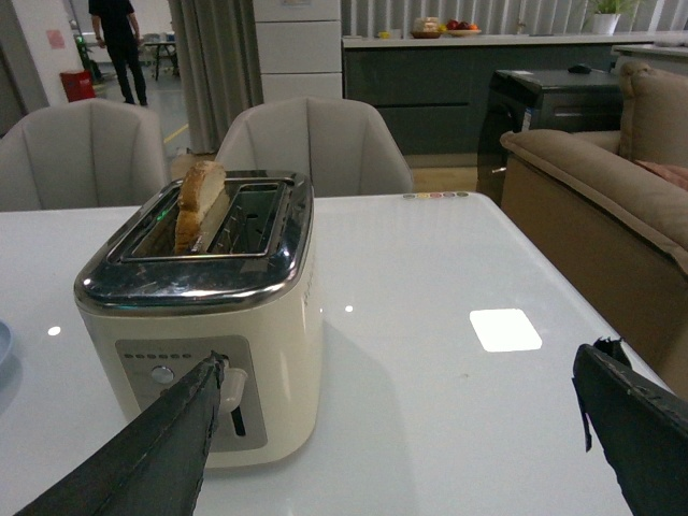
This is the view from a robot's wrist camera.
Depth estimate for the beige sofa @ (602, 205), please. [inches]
46.5
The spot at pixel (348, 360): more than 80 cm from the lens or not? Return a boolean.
False
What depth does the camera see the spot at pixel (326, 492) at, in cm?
34.6
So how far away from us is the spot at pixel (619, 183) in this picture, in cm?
115.9
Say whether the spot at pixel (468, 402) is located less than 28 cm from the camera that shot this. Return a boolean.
False
